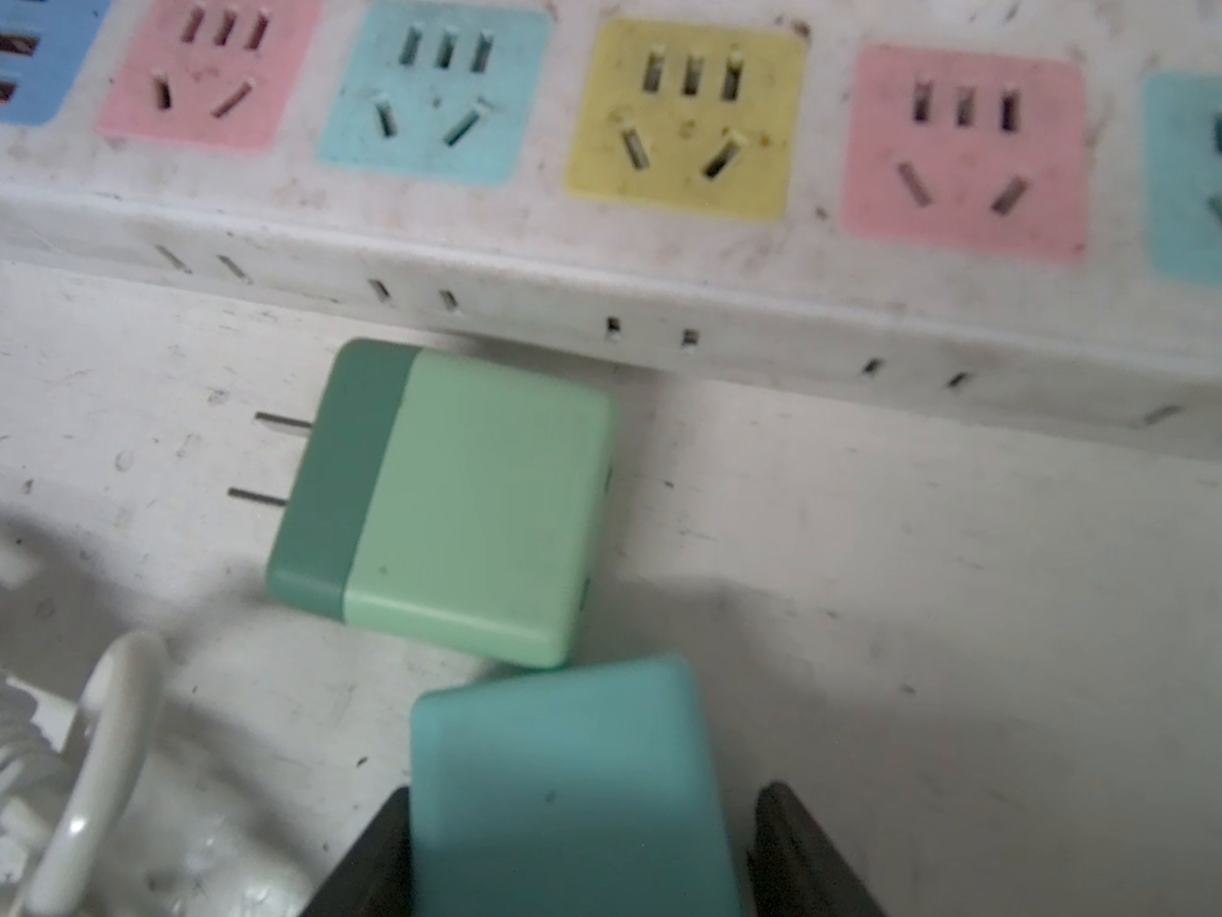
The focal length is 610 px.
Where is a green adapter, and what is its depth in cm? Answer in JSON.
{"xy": [438, 534], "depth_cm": 8.6}
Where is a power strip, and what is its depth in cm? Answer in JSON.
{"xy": [789, 159], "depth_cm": 9.2}
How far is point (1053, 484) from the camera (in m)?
0.11
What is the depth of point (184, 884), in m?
0.10
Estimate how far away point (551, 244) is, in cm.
9.2
